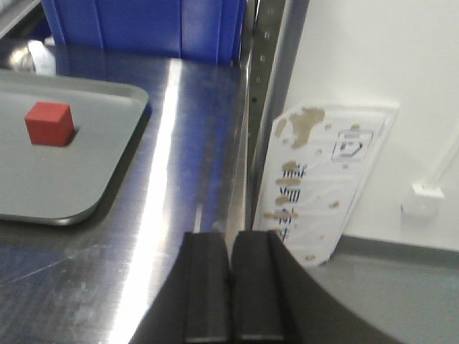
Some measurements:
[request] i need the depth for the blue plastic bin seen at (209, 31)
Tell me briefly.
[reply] Maybe 56.5 centimetres.
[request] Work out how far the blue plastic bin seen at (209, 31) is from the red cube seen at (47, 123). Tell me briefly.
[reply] I'd say 30.6 centimetres.
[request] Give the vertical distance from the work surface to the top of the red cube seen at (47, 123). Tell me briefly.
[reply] Its top is 4.0 centimetres up.
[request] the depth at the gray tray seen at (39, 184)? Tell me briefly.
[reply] Estimated at 33.6 centimetres.
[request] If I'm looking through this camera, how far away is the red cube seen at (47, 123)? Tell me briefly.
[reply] I'd say 36.0 centimetres.
